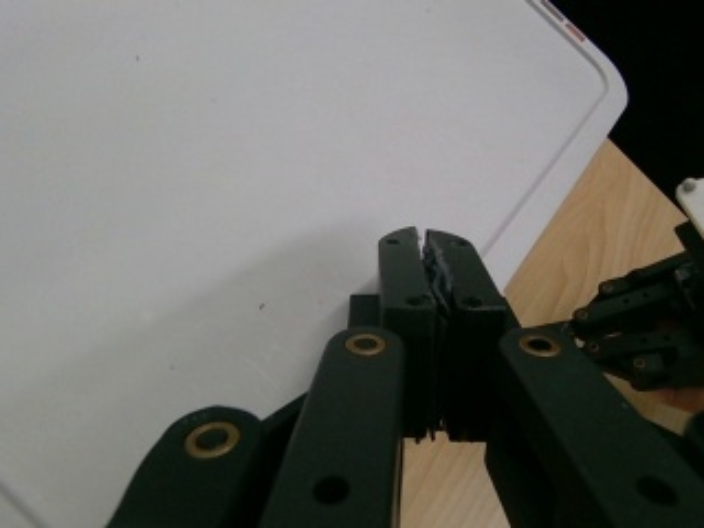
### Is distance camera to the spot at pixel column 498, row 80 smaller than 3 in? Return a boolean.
False

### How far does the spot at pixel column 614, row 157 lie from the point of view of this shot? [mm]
The spot at pixel column 614, row 157 has a depth from the camera of 485 mm.

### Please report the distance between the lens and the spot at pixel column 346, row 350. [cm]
The range from the camera to the spot at pixel column 346, row 350 is 7.1 cm.

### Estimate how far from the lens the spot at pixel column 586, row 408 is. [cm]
The spot at pixel column 586, row 408 sits 5.7 cm from the camera.

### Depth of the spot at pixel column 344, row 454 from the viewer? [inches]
The depth of the spot at pixel column 344, row 454 is 2.1 in.

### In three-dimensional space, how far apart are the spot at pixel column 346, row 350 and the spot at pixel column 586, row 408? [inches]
A straight line from the spot at pixel column 346, row 350 to the spot at pixel column 586, row 408 would be 1.3 in long.

